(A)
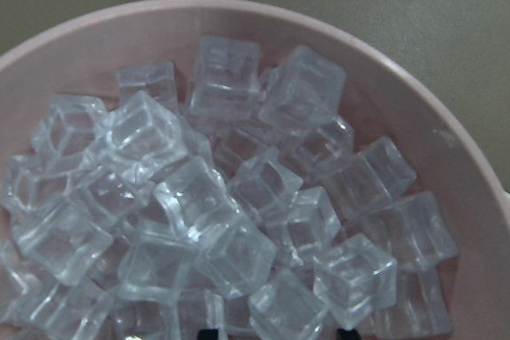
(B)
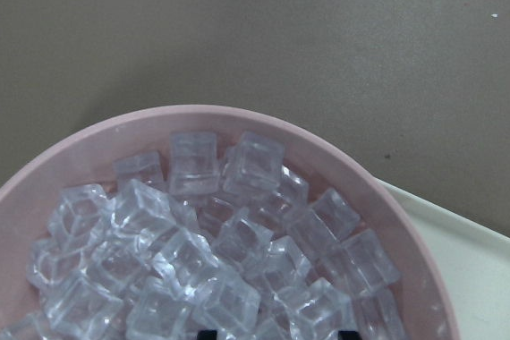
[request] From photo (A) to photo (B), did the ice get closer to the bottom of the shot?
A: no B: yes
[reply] A
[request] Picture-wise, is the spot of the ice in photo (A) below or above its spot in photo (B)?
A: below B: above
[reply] A
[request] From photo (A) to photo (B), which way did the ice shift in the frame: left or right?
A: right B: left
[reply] B
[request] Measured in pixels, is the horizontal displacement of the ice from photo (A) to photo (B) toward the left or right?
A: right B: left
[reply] B
